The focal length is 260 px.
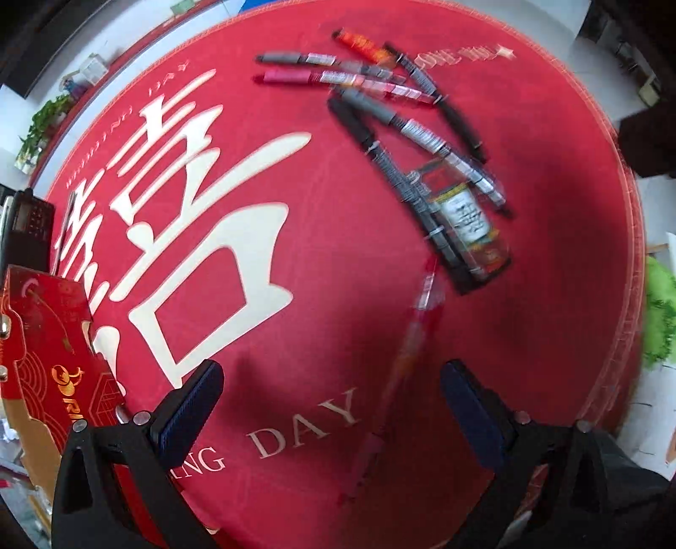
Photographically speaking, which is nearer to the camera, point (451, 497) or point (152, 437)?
point (152, 437)

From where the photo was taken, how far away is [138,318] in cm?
14.9

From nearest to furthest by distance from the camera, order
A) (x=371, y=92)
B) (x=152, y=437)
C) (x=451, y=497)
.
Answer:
1. (x=152, y=437)
2. (x=451, y=497)
3. (x=371, y=92)

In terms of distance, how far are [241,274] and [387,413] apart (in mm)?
107

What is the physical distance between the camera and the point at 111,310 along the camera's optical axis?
156mm

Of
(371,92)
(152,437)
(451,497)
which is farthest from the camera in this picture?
(371,92)

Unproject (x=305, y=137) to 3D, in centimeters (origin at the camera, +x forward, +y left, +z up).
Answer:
(14.5, 1.7, 9.6)

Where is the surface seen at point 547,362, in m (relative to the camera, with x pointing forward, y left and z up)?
(0.106, -0.122, -0.042)

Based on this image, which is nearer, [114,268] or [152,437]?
[152,437]

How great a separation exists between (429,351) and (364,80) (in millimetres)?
187

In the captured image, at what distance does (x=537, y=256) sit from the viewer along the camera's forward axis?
11.5 cm

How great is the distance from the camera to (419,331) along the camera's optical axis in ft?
0.397

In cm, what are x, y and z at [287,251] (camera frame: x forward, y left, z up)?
(13.7, 2.4, 1.9)

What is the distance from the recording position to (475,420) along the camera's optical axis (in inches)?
2.86

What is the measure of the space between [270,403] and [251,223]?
0.101 metres

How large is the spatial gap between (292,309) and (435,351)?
7.5 cm

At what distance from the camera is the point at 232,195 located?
148mm

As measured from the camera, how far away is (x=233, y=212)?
0.478 ft

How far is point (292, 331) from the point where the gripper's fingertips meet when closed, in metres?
0.024

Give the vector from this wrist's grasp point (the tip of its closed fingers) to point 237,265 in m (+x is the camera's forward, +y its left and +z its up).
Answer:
(0.010, 0.054, 0.047)

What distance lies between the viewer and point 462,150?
0.425ft

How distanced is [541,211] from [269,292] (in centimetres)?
17.0

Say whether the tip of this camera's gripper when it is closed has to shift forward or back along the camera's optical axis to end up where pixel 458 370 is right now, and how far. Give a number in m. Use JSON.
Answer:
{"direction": "back", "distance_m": 0.037}

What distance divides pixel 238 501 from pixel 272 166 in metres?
0.220

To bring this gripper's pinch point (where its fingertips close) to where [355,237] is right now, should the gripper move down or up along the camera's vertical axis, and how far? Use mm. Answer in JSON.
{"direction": "up", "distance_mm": 61}

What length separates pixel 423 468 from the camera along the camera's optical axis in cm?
11.0

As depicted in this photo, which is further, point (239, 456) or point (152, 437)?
point (239, 456)
